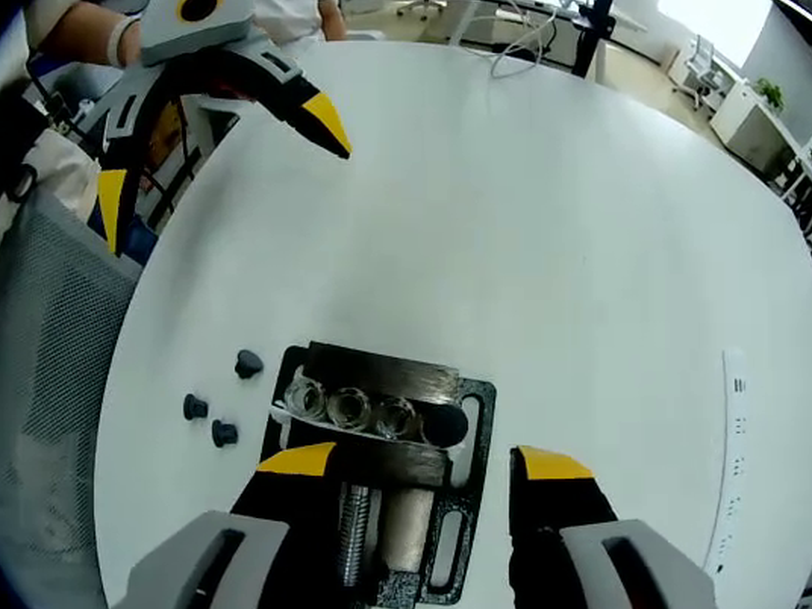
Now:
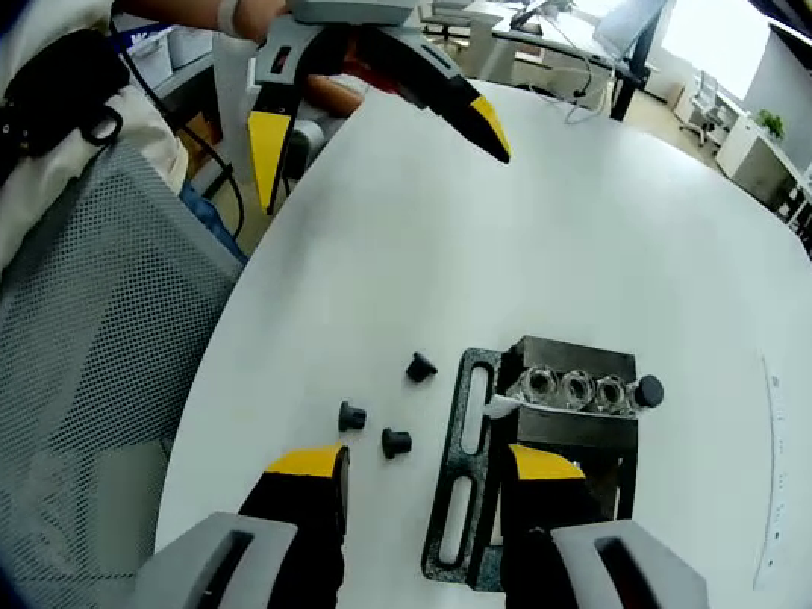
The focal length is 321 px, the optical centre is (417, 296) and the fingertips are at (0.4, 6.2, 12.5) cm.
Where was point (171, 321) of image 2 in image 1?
[94, 325]
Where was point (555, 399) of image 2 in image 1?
[324, 416]
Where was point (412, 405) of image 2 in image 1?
[241, 400]
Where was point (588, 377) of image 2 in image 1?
[366, 398]
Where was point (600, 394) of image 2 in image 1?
[381, 416]
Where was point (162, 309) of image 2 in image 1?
[86, 316]
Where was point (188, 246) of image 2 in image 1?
[98, 261]
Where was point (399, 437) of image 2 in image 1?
[223, 429]
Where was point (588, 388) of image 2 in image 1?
[367, 409]
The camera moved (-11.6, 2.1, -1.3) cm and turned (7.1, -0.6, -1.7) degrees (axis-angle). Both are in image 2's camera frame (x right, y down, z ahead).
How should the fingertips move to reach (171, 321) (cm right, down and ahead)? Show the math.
Match in image 1: (94, 325)
Lens distortion: too large to triangulate
Depth by eye ≈ 20.0 cm
Right of the camera ≈ -19.5 cm
Down from the camera ≈ 2.0 cm
Offset = (right, down, depth) - fingertips = (-19.5, 2.0, 20.0) - (0.4, 6.2, 12.5) = (-19.9, -4.2, 7.5) cm
Is that point where the fingertips would close? no
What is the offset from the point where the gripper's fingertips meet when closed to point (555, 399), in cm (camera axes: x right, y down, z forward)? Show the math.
Match in image 1: (324, 416)
Lens distortion: too large to triangulate
Depth by eye ≈ 14.7 cm
Right of the camera ≈ 7.0 cm
Down from the camera ≈ 5.2 cm
Offset = (right, down, depth) - fingertips = (7.0, 5.2, 14.7) - (0.4, 6.2, 12.5) = (6.6, -1.0, 2.2) cm
Is that point where the fingertips would close? no
